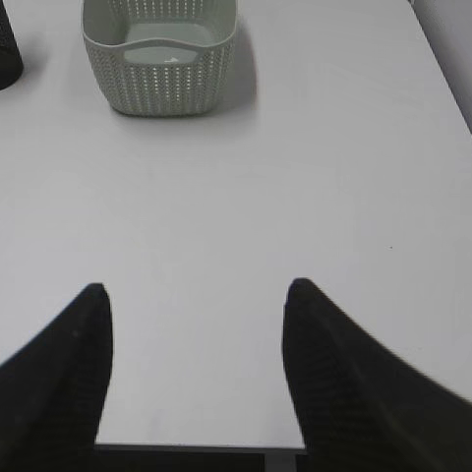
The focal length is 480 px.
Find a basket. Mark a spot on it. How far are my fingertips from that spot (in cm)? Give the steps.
Where the fingertips would meet: pixel (201, 319), depth ≈ 12.1 cm
Basket: pixel (154, 44), depth ≈ 43.8 cm
Ahead = object depth − fingertip depth = 43.8 − 12.1 = 31.7 cm
Right of the fingertips ≈ -4.5 cm
Down from the fingertips ≈ -18.2 cm
Straight-line distance = √(ahead² + right² + down²) = √(31.7² + (-4.5)² + (-18.2)²) = 36.8 cm
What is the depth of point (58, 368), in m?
0.081
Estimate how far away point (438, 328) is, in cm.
35.0
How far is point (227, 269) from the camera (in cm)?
38.0
